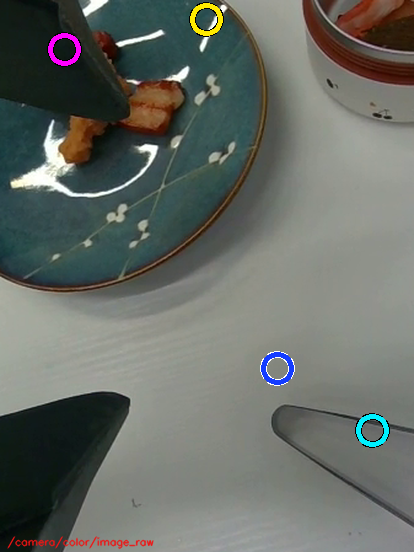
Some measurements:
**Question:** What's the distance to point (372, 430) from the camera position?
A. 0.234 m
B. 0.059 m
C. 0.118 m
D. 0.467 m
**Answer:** A. 0.234 m

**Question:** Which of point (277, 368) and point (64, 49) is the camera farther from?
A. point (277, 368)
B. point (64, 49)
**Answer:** A. point (277, 368)

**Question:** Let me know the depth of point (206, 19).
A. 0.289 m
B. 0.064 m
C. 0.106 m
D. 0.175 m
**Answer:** A. 0.289 m

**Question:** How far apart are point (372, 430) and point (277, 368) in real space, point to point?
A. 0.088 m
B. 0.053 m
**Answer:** B. 0.053 m

